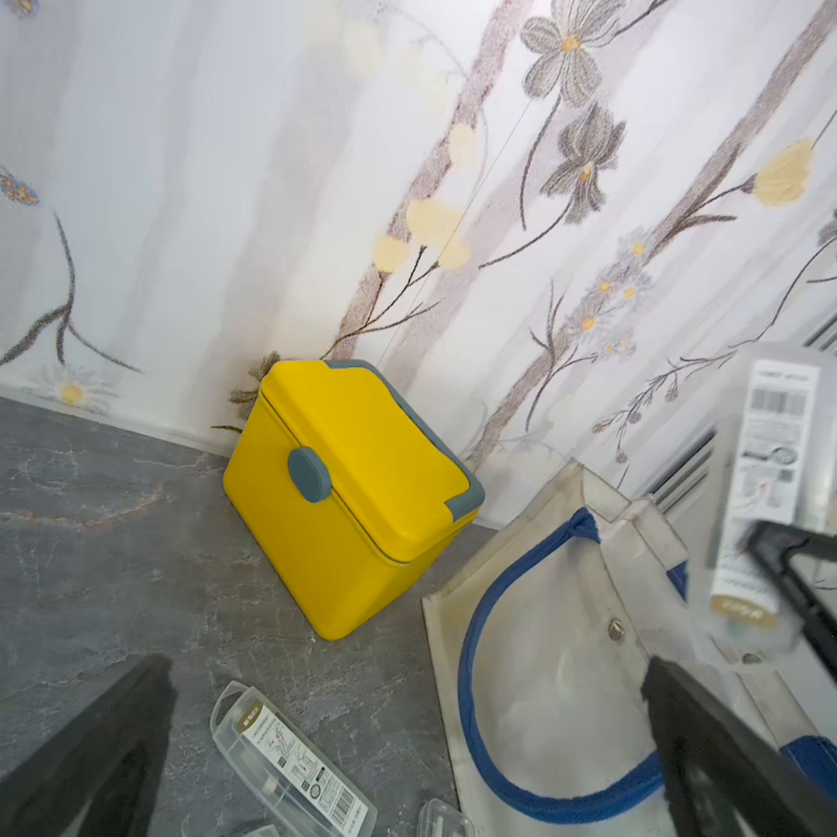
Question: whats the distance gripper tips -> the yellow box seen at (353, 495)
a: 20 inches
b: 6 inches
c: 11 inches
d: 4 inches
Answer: c

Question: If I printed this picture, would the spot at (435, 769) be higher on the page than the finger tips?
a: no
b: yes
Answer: a

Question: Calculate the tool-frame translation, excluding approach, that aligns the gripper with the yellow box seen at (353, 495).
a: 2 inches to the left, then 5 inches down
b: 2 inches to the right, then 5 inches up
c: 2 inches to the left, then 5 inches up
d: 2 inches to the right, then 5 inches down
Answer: a

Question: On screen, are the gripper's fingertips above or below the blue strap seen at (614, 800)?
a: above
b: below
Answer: a

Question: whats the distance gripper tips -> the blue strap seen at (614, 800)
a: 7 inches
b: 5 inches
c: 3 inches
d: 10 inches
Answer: d

